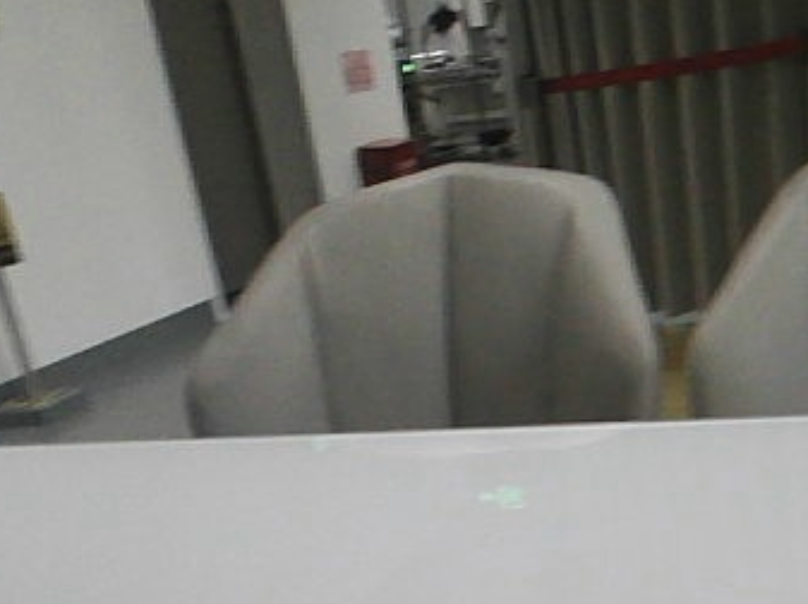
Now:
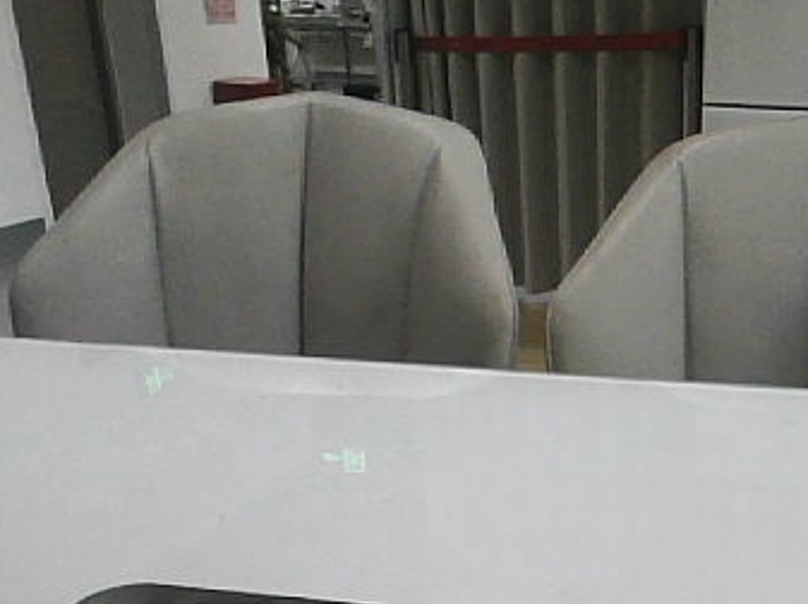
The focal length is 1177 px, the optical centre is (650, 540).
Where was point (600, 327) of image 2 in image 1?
[741, 360]
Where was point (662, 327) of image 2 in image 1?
[805, 353]
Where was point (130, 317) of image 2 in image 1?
[298, 400]
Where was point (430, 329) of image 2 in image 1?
[576, 381]
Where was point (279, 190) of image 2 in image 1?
[423, 263]
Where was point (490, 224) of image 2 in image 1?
[625, 272]
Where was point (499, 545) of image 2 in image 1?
out of view
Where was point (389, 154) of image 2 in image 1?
[523, 215]
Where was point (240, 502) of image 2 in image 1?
[408, 586]
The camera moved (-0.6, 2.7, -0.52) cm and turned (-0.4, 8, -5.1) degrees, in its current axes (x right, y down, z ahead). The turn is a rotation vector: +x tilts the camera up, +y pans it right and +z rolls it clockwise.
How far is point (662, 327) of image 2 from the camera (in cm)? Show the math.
Match in image 1: (805, 353)
Lens distortion: small
Corrected for the turn = (805, 353) rotated by (0.4, -8, 5.1) degrees = (656, 354)
Parallax in y = 354 - 327 = 27 px
Pixels from centre = 354 - 540 = -186 px
Depth = (focal length × move down - pixels from centre × move ahead) / parallax = (1177 × 2.7 - (-186) × (-0.52)) / 27 = (3177.9 - 96.72) / 27 = 3081.18 / 27 = 114.1 cm
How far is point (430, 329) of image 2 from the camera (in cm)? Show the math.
Match in image 1: (576, 381)
Lens distortion: small
Corrected for the turn = (576, 381) rotated by (0.4, -8, 5.1) degrees = (424, 356)
Parallax in y = 356 - 329 = 27 px
Pixels from centre = 356 - 540 = -184 px
Depth = (focal length × move down - pixels from centre × move ahead) / parallax = (1177 × 2.7 - (-184) × (-0.52)) / 27 = (3177.9 - 95.68) / 27 = 3082.22 / 27 = 114.2 cm
